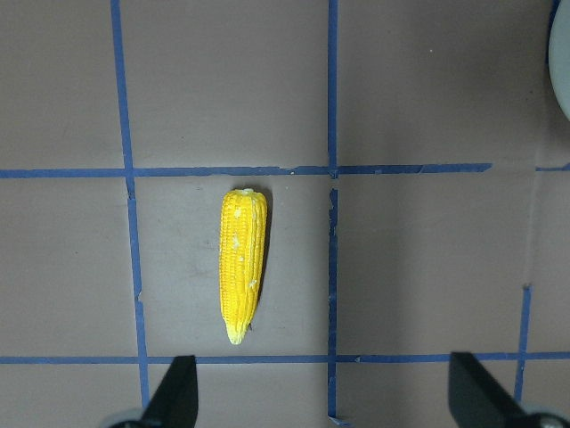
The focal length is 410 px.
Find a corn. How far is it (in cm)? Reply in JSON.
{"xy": [244, 207], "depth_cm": 45.7}
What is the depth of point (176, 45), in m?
0.46
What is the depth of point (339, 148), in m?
0.48
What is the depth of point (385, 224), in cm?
49.4
